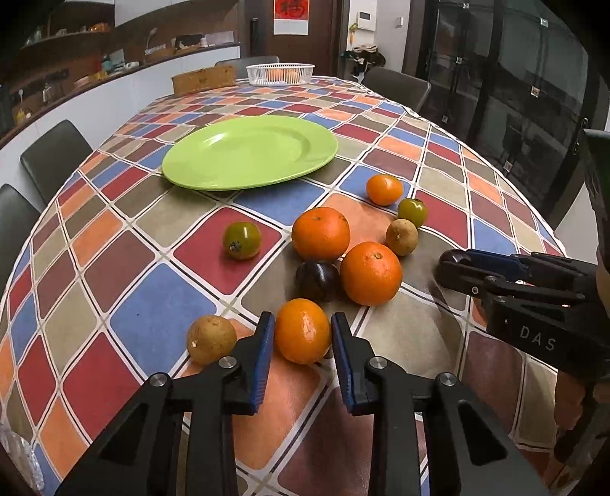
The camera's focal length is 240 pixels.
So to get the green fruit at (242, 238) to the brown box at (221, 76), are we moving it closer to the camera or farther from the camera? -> Farther.
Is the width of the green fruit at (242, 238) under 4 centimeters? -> Yes.
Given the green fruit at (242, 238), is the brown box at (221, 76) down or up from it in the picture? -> Up.
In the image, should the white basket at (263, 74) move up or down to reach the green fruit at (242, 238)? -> Down.
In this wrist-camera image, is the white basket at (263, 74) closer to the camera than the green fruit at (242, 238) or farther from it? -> Farther.
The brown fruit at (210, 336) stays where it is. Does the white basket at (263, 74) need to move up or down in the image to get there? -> Down.
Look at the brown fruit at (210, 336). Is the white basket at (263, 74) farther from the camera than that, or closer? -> Farther.
